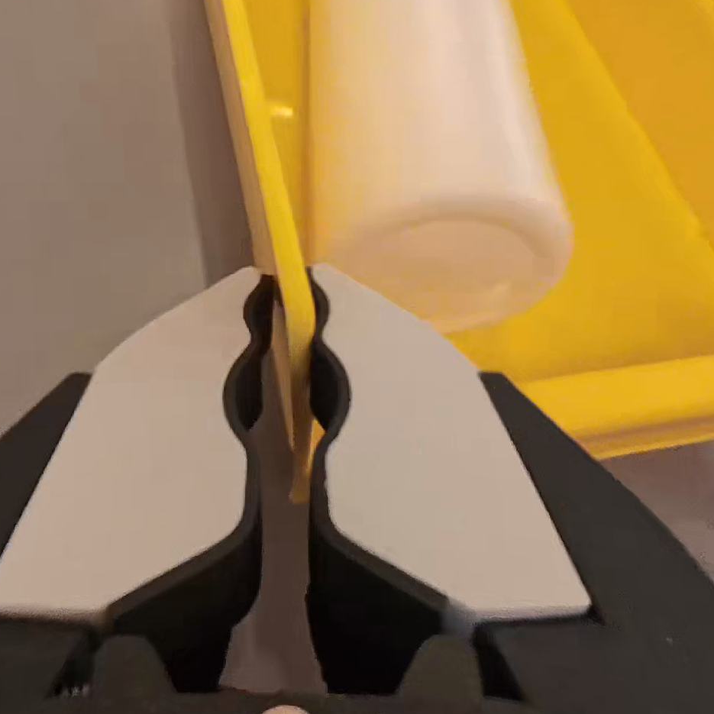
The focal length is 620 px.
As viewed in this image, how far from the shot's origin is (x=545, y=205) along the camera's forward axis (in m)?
0.160

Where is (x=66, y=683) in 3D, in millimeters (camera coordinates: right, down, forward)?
(-28, 31, 58)

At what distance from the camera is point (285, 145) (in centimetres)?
24.1

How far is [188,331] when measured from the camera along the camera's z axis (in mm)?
102

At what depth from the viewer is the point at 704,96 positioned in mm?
251

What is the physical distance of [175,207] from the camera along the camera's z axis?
0.219 metres

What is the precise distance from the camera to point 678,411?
157mm

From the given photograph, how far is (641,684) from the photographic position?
0.062 m

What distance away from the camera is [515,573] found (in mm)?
70

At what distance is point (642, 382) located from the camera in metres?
0.158

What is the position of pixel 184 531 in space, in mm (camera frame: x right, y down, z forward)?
(-20, 20, 70)
